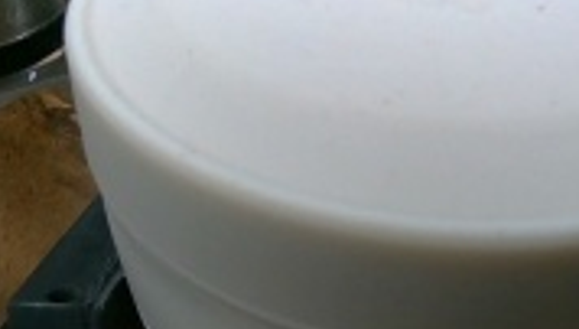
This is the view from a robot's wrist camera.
In this image, the spot at pixel (11, 177) is behind the spot at pixel (76, 327) by roughly 93 mm.
In the real scene, the spot at pixel (470, 27) and the white lid at (437, 115) are separated by 11 mm, point to point.
The distance from the camera to the white lid at (437, 115) comes out to 49 mm.
Straight-line distance, the spot at pixel (317, 285) to the spot at pixel (11, 177): 132 mm.
